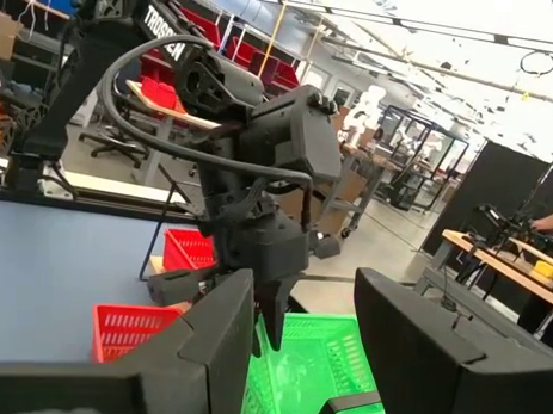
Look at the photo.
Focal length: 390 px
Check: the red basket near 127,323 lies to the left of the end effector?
yes
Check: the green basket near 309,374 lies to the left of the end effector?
no
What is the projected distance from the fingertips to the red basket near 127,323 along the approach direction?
approximately 11.0 inches
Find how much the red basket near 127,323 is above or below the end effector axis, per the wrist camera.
8.6 inches down
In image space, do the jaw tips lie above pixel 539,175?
no
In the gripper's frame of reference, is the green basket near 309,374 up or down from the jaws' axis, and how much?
11.2 inches down
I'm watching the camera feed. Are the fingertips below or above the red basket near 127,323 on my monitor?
above
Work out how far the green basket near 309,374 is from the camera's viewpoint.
approximately 18.3 inches
